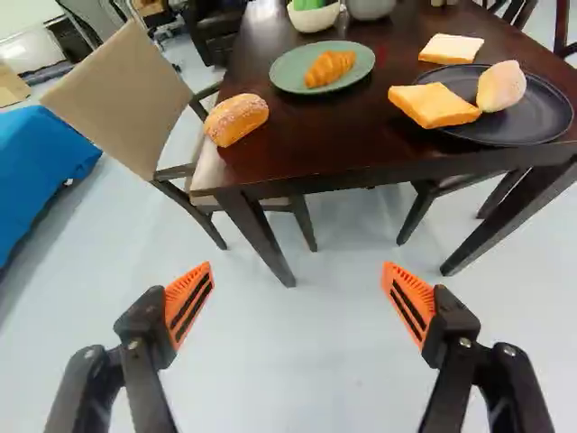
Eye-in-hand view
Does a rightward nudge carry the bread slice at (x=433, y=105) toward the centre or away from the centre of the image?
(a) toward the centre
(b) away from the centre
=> b
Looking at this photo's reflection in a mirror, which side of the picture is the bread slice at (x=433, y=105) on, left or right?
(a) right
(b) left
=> b
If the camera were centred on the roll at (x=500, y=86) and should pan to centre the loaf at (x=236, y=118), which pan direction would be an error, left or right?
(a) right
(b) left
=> a
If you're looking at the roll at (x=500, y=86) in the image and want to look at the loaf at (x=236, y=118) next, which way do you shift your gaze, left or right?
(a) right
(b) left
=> b
